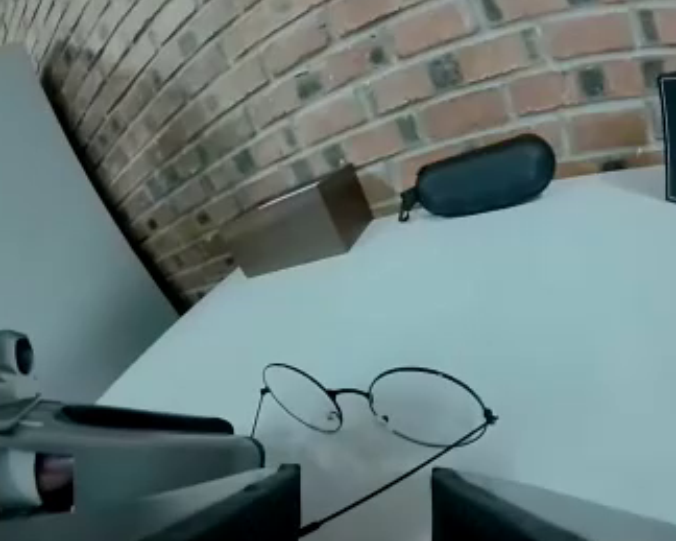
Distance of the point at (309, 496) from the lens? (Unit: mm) 142 millimetres.
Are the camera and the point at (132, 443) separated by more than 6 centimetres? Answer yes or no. Yes.
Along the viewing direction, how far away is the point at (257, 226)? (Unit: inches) 17.8 inches.
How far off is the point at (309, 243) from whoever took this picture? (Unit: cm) 43.4 centimetres.
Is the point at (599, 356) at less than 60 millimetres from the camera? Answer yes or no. No.
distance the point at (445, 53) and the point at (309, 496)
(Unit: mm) 475 millimetres.
